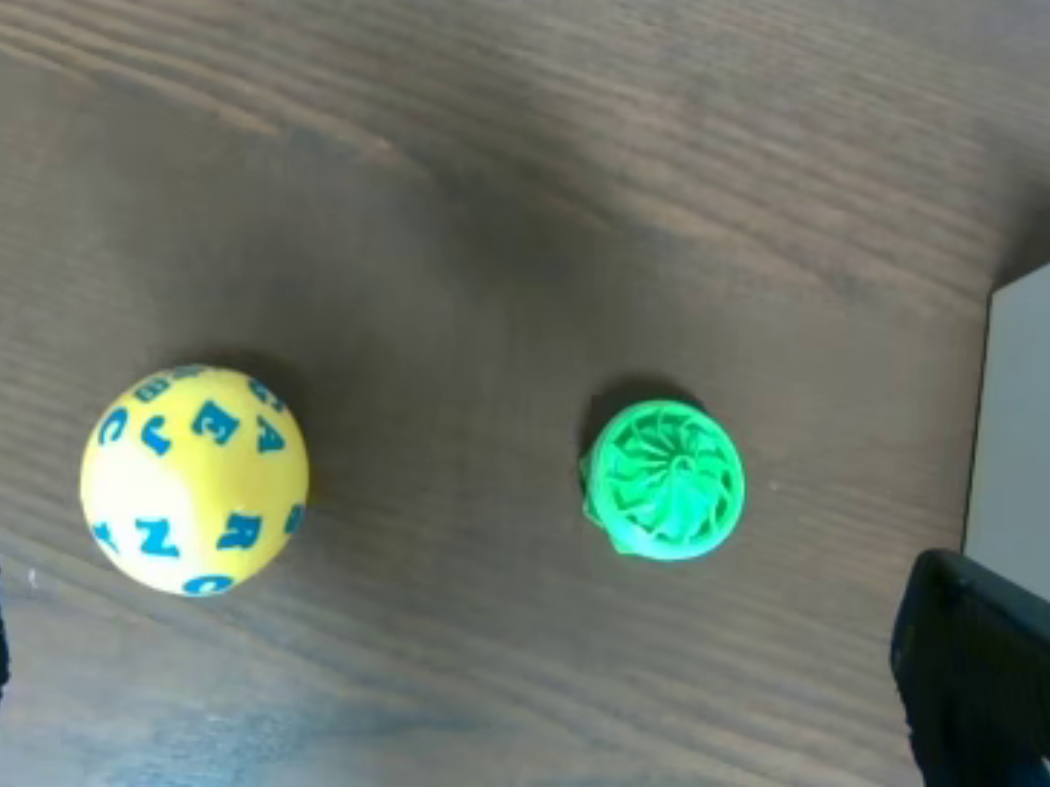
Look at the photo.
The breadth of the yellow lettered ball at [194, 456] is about 6.2 centimeters.
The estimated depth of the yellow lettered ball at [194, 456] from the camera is 25.3 centimeters.
